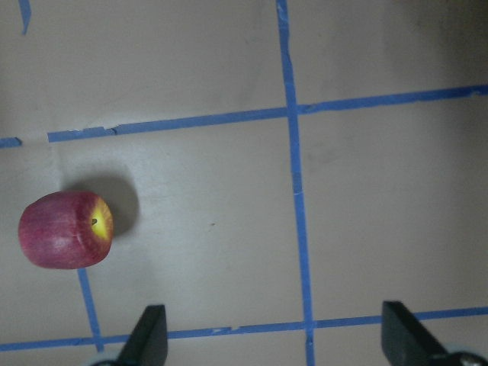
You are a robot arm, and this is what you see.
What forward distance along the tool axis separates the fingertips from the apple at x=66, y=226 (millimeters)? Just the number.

157

